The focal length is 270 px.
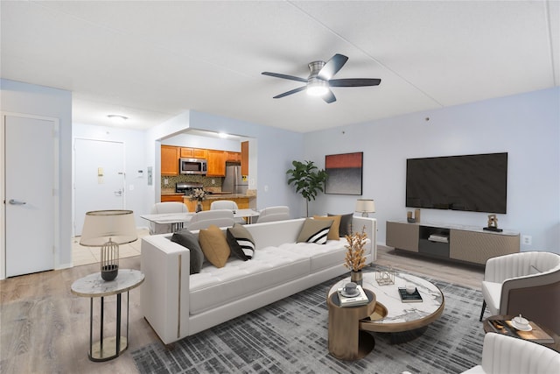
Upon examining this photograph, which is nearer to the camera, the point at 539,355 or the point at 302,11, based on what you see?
the point at 539,355

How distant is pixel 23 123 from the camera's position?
3549 millimetres

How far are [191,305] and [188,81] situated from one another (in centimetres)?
272

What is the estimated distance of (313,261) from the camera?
3176 millimetres

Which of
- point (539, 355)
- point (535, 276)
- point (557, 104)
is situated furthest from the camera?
point (557, 104)

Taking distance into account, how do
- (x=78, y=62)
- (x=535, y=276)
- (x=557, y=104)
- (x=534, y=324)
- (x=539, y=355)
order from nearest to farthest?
(x=539, y=355), (x=534, y=324), (x=535, y=276), (x=78, y=62), (x=557, y=104)

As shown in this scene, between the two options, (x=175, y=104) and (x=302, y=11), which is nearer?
(x=302, y=11)

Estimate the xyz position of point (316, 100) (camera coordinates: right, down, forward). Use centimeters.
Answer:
(58, -137, 426)

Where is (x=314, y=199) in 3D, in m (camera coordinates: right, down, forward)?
(0.85, 0.30, 6.63)

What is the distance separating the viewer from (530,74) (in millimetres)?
3205

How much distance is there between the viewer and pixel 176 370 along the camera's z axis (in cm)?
181

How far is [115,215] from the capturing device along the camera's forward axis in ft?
6.17

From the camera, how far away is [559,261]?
211cm

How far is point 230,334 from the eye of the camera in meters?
2.25

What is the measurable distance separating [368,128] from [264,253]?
372cm

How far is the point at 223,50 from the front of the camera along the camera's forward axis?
105 inches

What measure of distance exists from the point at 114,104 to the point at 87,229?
3523 millimetres

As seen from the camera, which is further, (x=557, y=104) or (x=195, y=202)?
(x=195, y=202)

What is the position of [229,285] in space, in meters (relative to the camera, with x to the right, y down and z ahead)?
(-0.44, 0.86, 2.36)

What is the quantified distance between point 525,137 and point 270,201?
464cm

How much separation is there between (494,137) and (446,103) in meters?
0.87

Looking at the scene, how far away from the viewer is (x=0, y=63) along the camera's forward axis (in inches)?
118

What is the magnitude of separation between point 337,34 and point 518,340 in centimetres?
240
